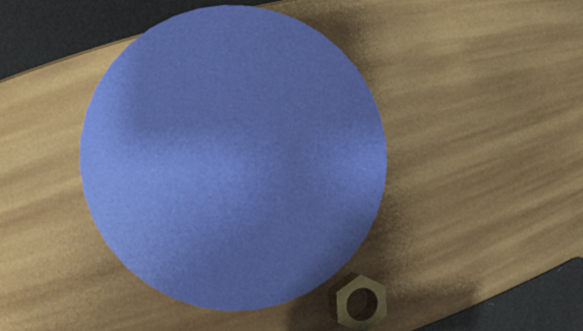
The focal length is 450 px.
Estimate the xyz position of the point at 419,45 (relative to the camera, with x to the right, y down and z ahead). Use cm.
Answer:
(4.7, -4.4, 15.4)

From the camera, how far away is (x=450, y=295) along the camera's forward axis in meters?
0.146

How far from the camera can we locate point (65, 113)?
126mm

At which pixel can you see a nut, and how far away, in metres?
(371,307), 0.134 metres

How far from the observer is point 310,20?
0.146 meters

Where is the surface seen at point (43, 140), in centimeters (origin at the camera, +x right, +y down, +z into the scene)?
(-7.6, -0.8, 12.3)

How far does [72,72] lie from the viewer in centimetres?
12.8

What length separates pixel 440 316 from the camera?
14.4 centimetres

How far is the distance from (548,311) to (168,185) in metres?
0.155

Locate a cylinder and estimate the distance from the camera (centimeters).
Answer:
(233, 158), 8.6 centimeters

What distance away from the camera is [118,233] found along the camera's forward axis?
80 millimetres

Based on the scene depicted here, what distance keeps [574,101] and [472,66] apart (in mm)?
58

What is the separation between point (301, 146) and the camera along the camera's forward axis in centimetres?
8.9

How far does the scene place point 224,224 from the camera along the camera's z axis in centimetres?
8.4
